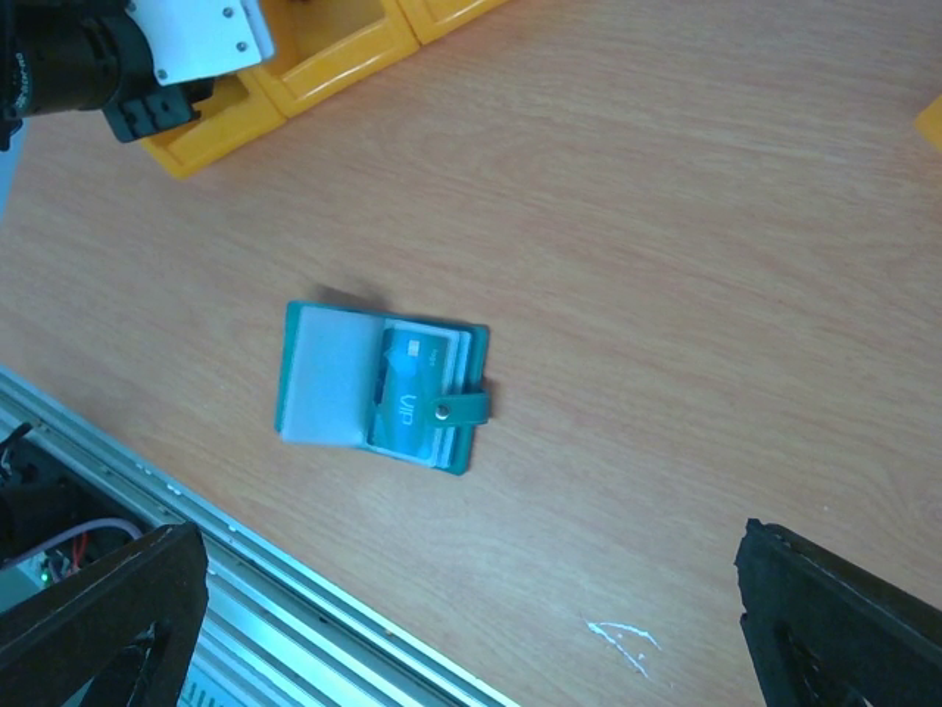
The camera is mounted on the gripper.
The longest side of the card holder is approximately 14.9 cm.
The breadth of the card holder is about 9.9 cm.
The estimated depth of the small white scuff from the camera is 36.6 cm.
